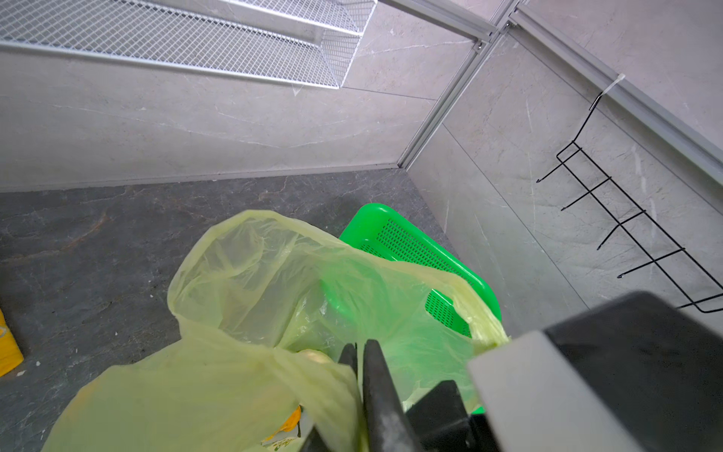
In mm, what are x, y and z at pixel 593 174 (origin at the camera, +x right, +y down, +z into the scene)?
(474, -81, 513)

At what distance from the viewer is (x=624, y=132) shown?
0.471 m

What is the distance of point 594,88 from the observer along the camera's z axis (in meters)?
0.495

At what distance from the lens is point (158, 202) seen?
0.484 m

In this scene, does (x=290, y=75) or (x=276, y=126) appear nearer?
(x=290, y=75)

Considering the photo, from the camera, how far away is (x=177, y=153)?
0.497 m

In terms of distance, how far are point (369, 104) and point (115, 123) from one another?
49.5 cm

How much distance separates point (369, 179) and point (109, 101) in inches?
22.47

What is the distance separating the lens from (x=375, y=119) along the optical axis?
68.7cm

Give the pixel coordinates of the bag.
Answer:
(255, 274)

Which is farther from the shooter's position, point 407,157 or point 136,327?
point 407,157

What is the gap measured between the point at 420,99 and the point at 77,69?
67.7cm

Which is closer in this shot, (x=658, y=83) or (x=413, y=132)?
(x=658, y=83)

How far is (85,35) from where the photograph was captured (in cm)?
26.2

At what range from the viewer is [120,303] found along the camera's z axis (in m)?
0.381

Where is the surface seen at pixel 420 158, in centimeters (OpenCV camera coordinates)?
(20.3, -18.8, 86.2)

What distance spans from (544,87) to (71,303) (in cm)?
92.7

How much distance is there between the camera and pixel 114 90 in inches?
14.96
